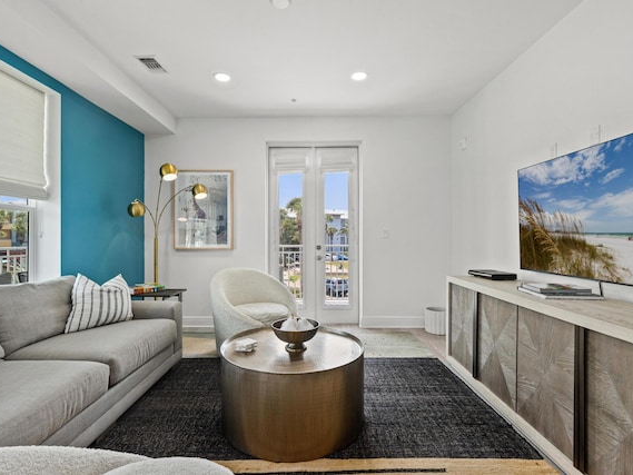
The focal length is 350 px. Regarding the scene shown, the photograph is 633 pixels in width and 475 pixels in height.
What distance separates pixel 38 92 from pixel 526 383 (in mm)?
3923

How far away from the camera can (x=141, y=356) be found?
2251mm

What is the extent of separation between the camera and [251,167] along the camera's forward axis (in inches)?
168

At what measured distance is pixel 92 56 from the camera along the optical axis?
261cm

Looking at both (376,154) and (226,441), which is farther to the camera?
(376,154)

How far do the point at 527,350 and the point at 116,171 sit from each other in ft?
12.8

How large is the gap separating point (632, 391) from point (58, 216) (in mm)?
3710

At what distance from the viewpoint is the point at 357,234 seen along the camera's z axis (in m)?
4.45

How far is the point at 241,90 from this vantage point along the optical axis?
11.4 ft

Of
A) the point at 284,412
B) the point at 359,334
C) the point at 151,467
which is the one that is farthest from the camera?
the point at 359,334

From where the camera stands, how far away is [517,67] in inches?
114

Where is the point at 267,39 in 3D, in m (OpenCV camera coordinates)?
(-0.37, -1.48, 2.59)

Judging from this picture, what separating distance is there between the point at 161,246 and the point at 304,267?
1789mm

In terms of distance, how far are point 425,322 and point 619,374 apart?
8.99ft

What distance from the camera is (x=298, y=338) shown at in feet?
6.47

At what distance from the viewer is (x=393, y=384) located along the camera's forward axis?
2625 mm

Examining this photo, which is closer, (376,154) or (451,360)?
(451,360)

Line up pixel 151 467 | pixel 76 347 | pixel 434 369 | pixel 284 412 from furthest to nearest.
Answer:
pixel 434 369 > pixel 76 347 > pixel 284 412 > pixel 151 467

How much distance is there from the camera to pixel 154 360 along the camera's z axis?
2.51 meters

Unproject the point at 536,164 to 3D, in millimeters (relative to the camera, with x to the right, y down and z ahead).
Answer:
(1569, -525, 2540)

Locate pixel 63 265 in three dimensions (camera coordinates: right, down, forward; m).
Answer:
(-2.11, 0.23, 2.83)

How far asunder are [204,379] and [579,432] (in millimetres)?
2327

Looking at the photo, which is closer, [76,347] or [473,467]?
[473,467]
